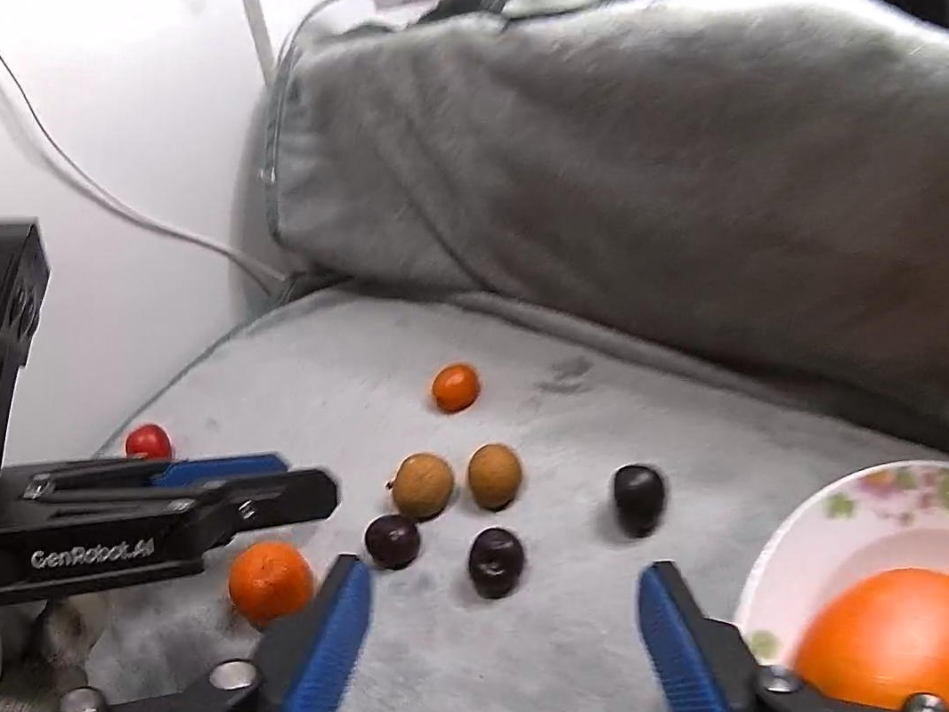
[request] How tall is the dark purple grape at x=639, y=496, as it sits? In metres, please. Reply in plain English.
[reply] As it sits, the dark purple grape at x=639, y=496 is 0.02 m tall.
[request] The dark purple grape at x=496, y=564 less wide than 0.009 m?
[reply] No.
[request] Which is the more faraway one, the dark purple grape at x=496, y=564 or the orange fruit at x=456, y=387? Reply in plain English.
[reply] Comparing how far the dark purple grape at x=496, y=564 and the orange fruit at x=456, y=387 are from the camera, the farther is the orange fruit.
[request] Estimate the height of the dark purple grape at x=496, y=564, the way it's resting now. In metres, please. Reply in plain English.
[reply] As it sits, the dark purple grape at x=496, y=564 is 0.02 m tall.
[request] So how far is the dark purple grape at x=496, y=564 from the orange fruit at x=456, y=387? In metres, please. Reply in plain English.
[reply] The distance of the dark purple grape at x=496, y=564 from the orange fruit at x=456, y=387 is about 0.12 m.
